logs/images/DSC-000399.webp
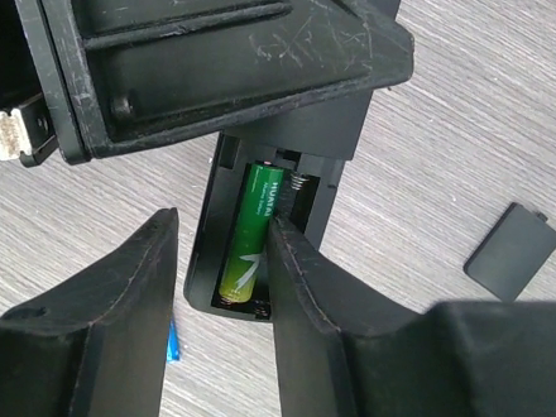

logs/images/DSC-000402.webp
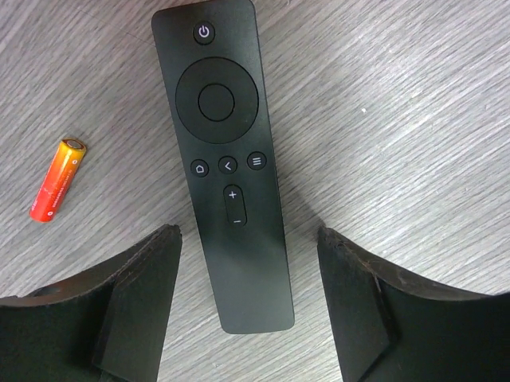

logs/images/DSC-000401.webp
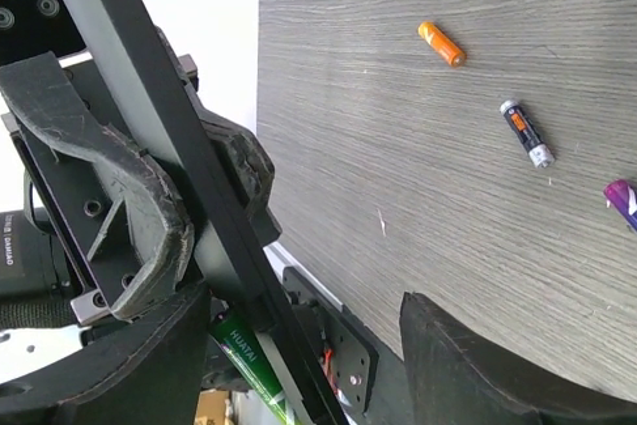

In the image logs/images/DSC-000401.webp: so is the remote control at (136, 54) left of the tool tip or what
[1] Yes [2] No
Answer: 1
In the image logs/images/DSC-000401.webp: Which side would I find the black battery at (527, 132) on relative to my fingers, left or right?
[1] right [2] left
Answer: 1
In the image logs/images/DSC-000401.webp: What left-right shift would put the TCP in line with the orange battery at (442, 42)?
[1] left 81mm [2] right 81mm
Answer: 2
